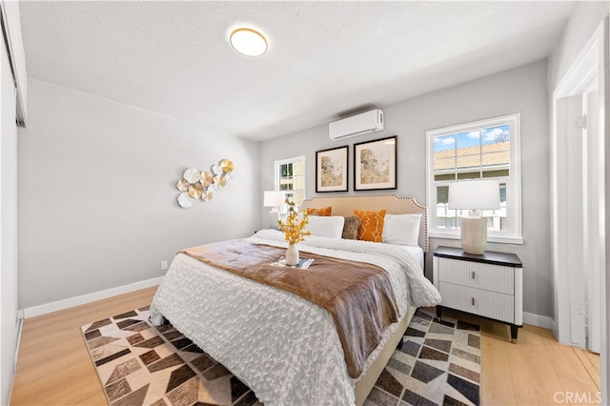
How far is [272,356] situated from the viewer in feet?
4.16

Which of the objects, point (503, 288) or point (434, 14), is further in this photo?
point (503, 288)

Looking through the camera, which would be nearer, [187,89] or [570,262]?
[570,262]

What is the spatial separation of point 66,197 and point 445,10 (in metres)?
4.10

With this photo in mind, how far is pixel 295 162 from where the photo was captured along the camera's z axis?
4.36 metres

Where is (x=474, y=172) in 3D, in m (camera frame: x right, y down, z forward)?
(1.86, -0.34, 2.57)

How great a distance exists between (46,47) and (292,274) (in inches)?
110

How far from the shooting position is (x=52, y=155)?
2.62 m

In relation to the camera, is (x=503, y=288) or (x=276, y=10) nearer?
(x=276, y=10)

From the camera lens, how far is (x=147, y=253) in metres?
3.33

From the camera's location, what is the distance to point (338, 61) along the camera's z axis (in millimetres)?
2186

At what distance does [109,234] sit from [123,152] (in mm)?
1099

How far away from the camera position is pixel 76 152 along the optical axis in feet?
9.11

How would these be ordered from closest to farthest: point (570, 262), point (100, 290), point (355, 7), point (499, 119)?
point (355, 7) → point (570, 262) → point (499, 119) → point (100, 290)

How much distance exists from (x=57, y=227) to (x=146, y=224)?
2.84 ft

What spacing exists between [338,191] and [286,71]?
74.0 inches

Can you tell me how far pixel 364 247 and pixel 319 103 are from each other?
1.98 m

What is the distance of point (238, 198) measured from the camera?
14.7 ft

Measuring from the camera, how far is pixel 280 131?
4.23 meters

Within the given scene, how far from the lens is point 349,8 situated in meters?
1.60

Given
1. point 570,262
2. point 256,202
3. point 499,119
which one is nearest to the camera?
point 570,262

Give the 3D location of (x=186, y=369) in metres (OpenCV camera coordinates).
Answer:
(-0.85, 1.20, 1.68)

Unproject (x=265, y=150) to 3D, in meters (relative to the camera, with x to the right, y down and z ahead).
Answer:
(-0.81, -1.09, 4.81)
